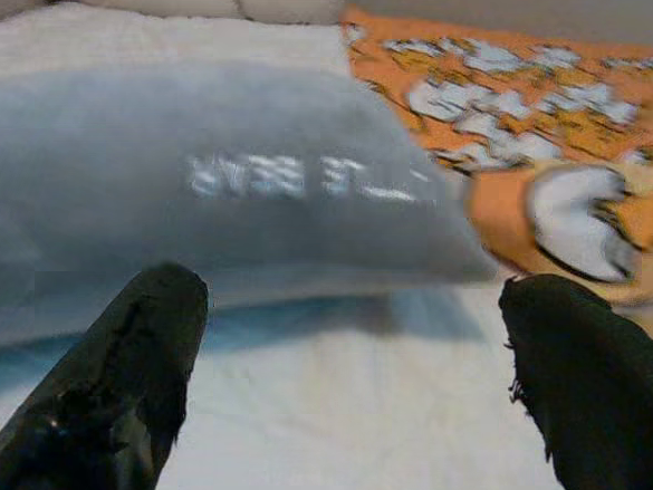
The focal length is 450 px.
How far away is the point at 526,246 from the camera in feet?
1.251

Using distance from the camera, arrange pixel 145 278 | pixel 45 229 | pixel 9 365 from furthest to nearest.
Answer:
pixel 9 365, pixel 45 229, pixel 145 278

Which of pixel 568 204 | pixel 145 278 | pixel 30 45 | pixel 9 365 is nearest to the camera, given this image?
pixel 145 278

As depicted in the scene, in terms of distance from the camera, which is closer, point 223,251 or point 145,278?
point 145,278

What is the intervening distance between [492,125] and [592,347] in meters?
0.623

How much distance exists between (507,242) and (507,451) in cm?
17.8

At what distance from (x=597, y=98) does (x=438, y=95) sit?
0.293 metres

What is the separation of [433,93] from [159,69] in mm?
547

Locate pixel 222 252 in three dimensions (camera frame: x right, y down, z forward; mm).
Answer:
(-60, 5, 261)

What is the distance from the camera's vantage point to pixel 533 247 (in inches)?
14.89

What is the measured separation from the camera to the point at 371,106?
326mm

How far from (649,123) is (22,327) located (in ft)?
2.760

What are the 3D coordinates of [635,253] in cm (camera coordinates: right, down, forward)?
(24.1, 0.7, 35.9)

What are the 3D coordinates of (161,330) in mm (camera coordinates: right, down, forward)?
(-28, 15, 76)

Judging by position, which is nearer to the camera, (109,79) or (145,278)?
(145,278)

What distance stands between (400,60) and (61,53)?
609mm

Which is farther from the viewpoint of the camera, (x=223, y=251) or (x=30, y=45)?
(x=30, y=45)

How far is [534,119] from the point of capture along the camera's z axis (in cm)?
67.7

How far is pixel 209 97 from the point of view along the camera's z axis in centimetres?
27.9

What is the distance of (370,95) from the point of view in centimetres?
34.5

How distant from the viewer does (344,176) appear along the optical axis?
27.1 centimetres

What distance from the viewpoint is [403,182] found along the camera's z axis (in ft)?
0.933

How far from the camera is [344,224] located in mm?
272
